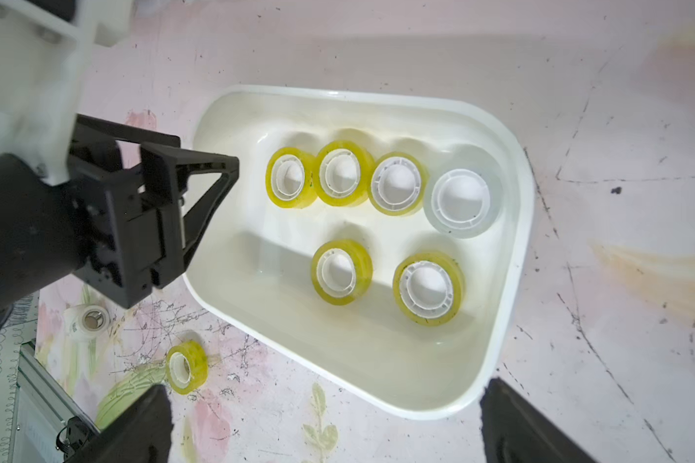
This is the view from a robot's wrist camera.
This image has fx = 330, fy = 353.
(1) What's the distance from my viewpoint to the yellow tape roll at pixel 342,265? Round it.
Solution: 27 cm
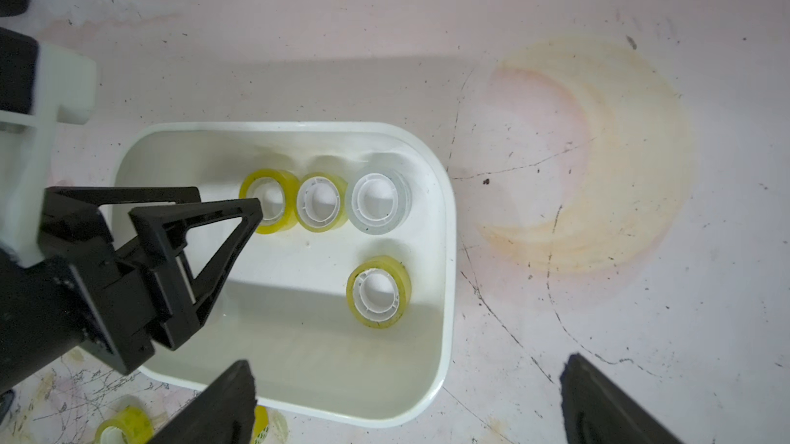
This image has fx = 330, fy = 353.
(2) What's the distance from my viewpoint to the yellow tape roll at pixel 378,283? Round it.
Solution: 25 cm
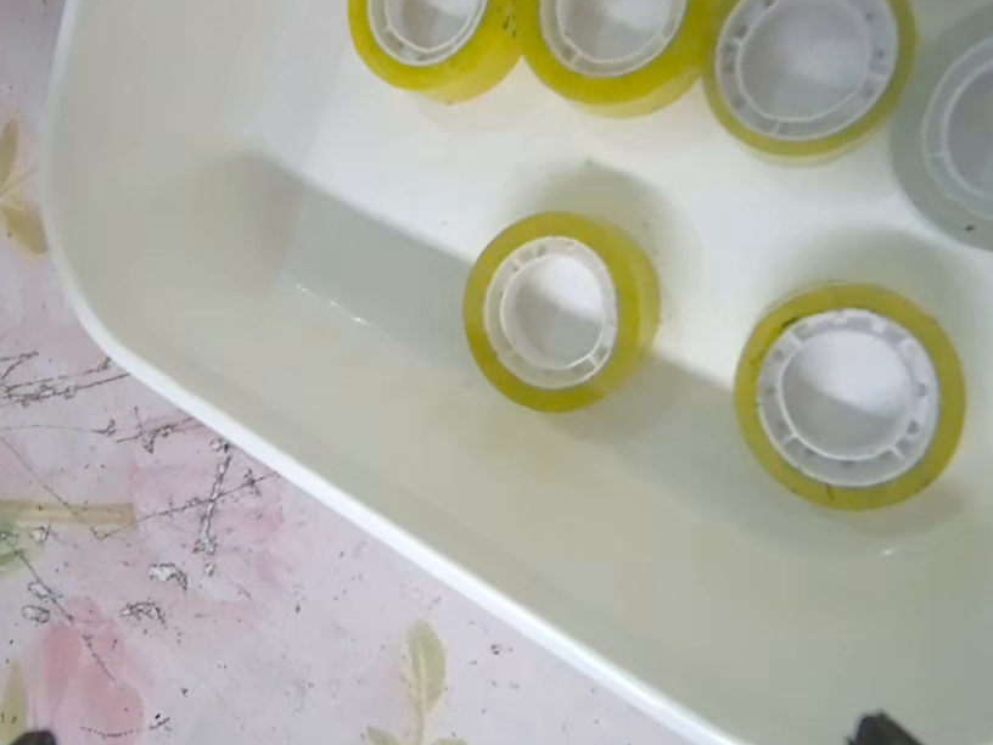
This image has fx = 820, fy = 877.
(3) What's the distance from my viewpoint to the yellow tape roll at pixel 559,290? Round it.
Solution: 22 cm
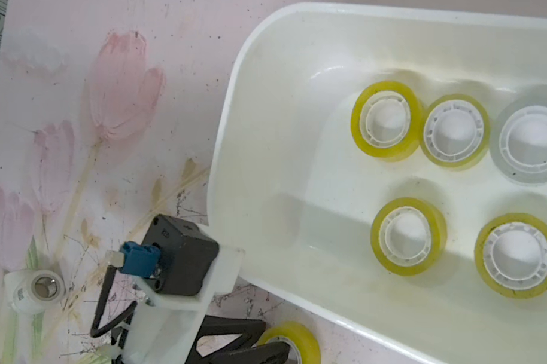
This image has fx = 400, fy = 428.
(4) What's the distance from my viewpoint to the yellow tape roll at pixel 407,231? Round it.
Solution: 28 cm
